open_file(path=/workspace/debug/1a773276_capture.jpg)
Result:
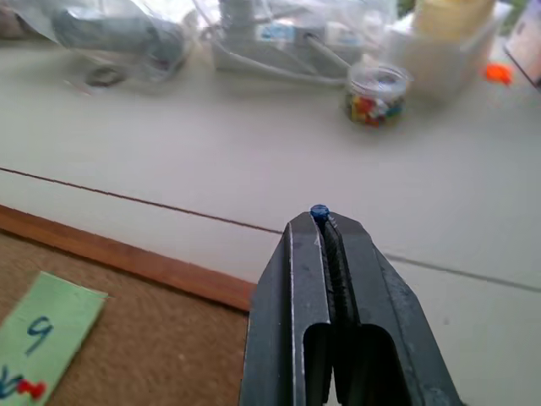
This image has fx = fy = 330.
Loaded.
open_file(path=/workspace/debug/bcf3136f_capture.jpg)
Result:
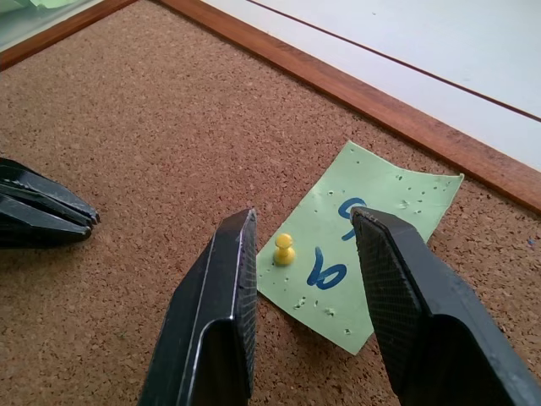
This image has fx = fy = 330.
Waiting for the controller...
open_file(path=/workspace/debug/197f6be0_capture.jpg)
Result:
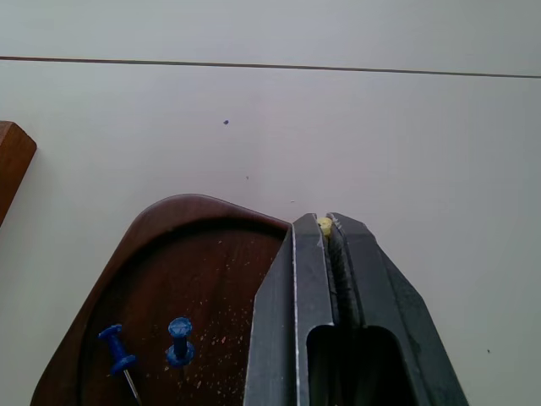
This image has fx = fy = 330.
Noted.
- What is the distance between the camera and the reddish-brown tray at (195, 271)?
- around 11.4 cm
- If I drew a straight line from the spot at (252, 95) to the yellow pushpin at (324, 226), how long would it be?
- around 9.7 cm
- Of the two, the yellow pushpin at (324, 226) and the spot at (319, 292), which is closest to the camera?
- the spot at (319, 292)
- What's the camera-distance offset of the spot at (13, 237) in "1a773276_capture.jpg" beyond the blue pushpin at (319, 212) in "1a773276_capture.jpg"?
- around 13.9 cm
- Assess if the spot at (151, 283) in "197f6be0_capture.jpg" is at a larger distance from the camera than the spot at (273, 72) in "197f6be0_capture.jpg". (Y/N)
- N
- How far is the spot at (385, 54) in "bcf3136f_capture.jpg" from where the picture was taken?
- around 20.7 cm
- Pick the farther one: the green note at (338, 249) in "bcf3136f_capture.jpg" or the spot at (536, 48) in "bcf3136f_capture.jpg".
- the spot at (536, 48) in "bcf3136f_capture.jpg"
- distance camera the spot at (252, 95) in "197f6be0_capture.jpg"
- around 16.3 cm
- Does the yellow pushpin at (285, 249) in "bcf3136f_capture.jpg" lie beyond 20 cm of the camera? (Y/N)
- N
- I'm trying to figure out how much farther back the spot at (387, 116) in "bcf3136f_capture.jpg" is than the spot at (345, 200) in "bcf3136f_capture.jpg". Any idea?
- around 2.2 cm
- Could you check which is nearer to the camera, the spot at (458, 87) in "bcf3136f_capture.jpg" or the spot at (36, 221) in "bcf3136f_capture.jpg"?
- the spot at (36, 221) in "bcf3136f_capture.jpg"
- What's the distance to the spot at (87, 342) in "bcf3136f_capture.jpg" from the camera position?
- around 12.0 cm
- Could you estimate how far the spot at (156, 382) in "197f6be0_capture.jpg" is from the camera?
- around 10.1 cm
